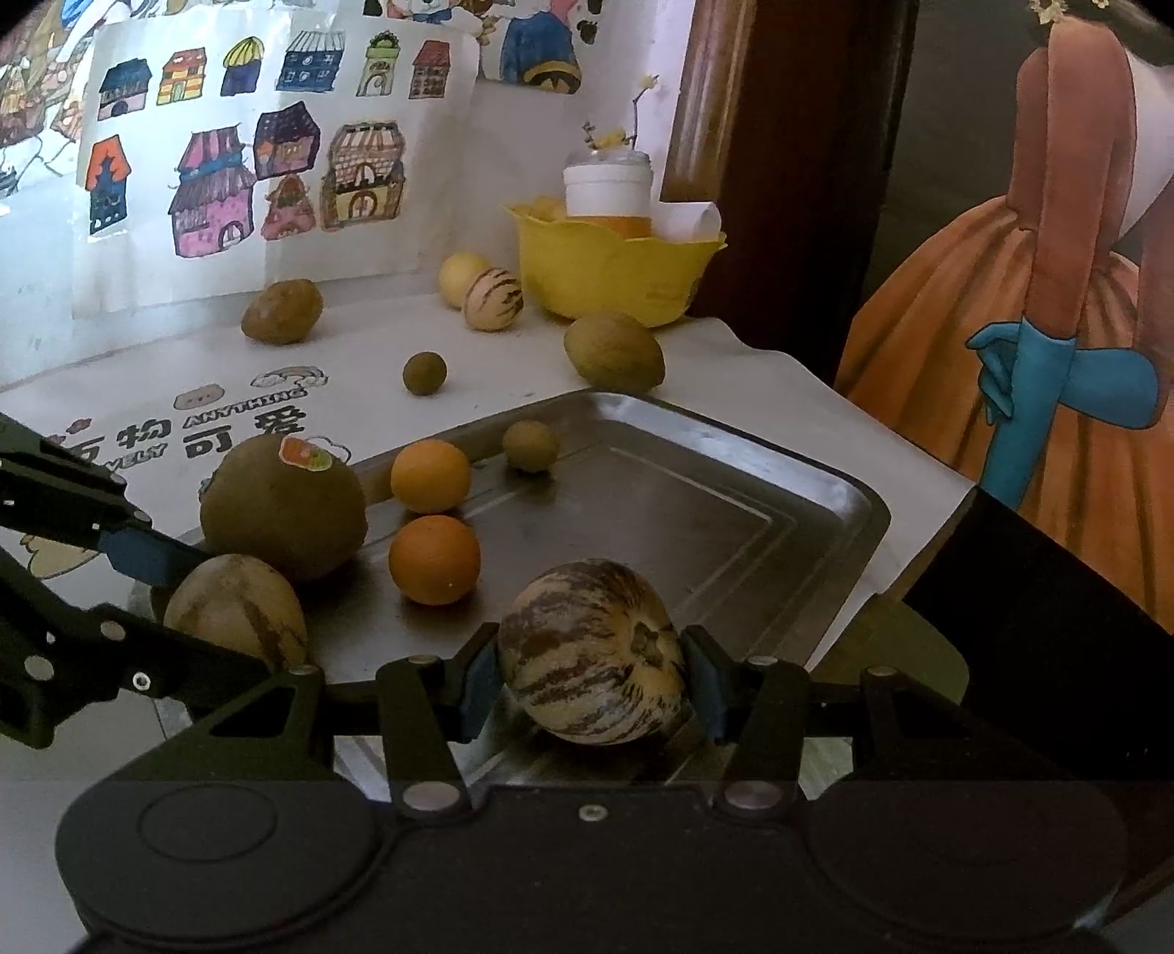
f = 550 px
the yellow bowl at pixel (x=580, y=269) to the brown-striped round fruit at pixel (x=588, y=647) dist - 0.391 meters
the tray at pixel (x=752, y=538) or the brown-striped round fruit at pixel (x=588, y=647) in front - the brown-striped round fruit
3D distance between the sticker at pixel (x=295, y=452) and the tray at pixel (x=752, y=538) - 0.197 meters
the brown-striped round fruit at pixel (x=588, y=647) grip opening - 0.041 meters
